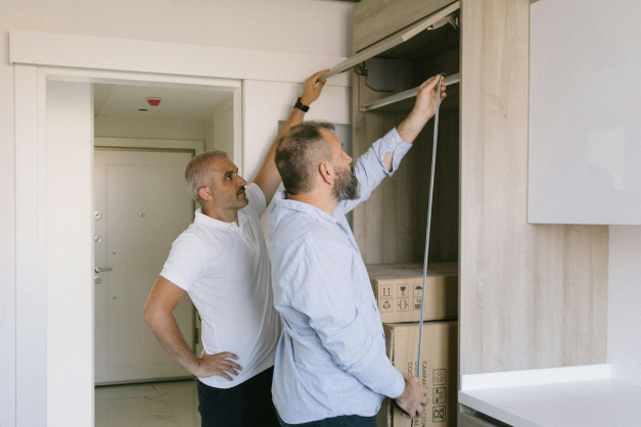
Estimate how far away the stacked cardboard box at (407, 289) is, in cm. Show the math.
Opposite edges: (373, 294), (457, 291)
Real span ≈ 29.6 cm
Span in the image = √((457 − 373)² + (294 − 291)²) = 84 px
Focal length ≈ 620 px
Depth = focal length × real span ÷ span in the image = 620 × 29.6 ÷ 84 = 218.5 cm
